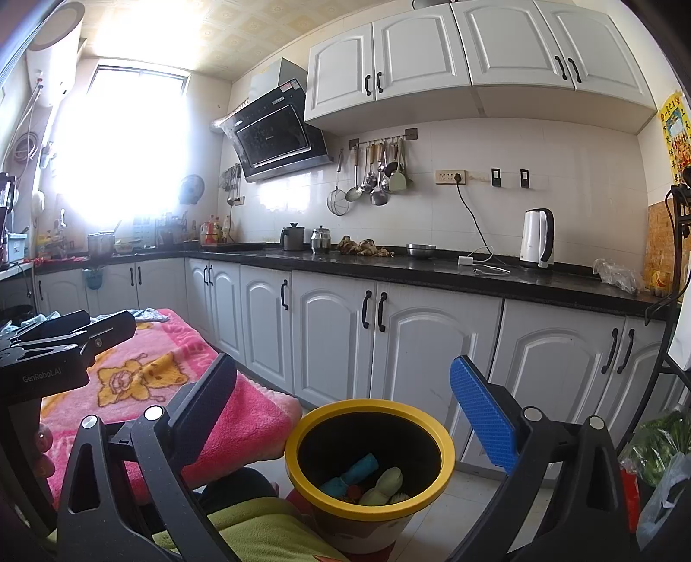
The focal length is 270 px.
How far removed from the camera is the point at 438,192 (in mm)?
1205

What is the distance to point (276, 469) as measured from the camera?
67.9 centimetres

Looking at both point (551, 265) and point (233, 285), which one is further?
point (233, 285)

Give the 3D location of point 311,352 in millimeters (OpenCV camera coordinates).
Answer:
(-130, 281, 1058)

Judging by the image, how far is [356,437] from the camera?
18.92 inches

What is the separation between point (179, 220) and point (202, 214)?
266 mm

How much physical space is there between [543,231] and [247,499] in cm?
111.7

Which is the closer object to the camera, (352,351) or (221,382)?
(221,382)

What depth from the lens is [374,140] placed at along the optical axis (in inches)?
54.01

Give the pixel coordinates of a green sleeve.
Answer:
(264, 532)

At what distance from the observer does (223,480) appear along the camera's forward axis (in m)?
0.266

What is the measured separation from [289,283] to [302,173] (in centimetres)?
100.3

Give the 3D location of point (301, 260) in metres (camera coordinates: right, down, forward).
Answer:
(-0.159, -0.092, 1.003)

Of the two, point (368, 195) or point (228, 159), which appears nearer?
point (368, 195)

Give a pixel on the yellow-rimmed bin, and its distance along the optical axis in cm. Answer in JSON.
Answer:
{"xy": [369, 467], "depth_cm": 46.4}

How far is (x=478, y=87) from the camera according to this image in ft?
2.420

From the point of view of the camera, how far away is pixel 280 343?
1179 mm

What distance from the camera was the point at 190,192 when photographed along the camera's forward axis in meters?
2.164

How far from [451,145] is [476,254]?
56.1cm
